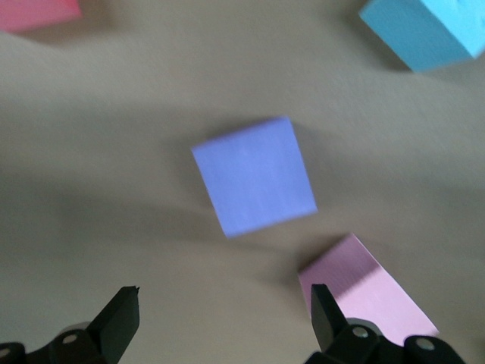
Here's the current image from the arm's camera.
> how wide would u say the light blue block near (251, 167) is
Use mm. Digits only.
59
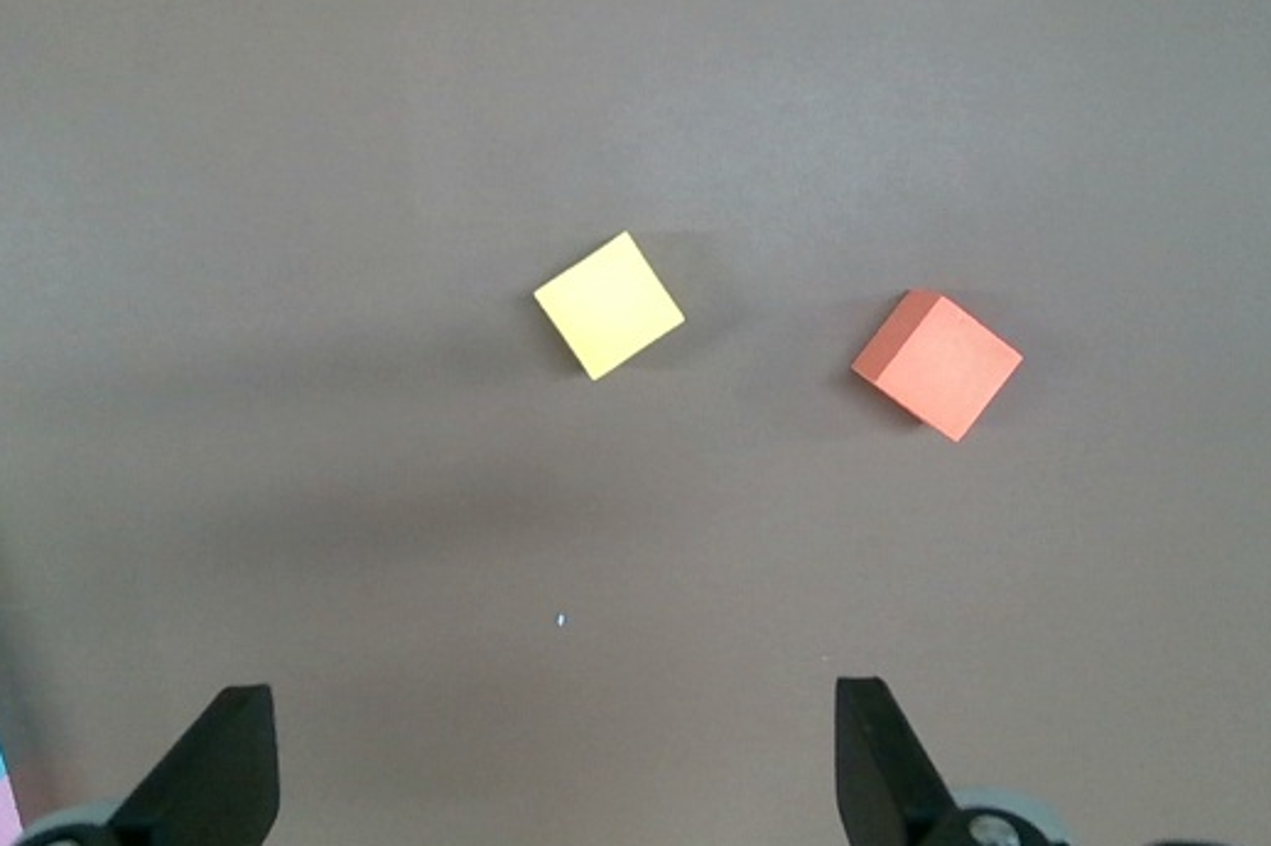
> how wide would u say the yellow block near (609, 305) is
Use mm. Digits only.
61
